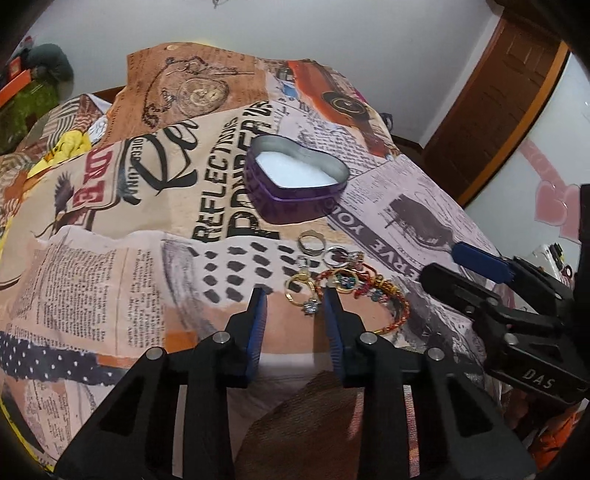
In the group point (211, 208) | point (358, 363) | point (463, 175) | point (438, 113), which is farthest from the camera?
point (438, 113)

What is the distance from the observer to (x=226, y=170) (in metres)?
0.22

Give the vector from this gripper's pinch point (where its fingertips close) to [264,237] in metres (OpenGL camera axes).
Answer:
(-0.023, 0.035, -0.034)

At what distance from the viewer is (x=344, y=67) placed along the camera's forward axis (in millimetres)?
1196

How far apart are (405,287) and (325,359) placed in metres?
0.09

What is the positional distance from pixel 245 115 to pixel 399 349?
1.034 feet

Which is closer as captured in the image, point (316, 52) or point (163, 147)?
point (163, 147)

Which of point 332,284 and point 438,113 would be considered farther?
point 438,113

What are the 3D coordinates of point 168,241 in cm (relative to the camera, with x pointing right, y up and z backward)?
(-9.0, -0.3, -14.2)

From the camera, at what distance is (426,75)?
125.5 centimetres

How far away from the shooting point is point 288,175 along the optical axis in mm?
193

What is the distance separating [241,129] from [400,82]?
1.77 metres

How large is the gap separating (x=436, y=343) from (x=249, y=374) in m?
0.12

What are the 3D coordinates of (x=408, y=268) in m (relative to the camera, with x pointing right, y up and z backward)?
(0.100, -0.027, -0.181)

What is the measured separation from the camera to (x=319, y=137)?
11.93 inches

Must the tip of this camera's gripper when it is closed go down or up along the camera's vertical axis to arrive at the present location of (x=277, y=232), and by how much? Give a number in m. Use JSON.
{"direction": "up", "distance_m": 0.039}

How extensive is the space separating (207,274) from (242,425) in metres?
0.09

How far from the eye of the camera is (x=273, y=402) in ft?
0.28

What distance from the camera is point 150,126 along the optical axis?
0.37m

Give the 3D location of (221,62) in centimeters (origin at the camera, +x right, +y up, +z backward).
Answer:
(-19.8, 46.4, -44.5)

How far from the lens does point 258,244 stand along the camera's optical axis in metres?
0.16

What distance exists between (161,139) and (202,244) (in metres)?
0.17

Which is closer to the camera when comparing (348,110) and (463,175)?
(348,110)

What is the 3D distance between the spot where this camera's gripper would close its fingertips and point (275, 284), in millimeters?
16

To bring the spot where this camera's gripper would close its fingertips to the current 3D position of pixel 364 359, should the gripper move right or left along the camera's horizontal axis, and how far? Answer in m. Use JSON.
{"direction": "right", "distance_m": 0.025}

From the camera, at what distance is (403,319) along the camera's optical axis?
0.417ft

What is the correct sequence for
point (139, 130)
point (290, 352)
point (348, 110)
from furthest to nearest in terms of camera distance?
point (348, 110)
point (139, 130)
point (290, 352)
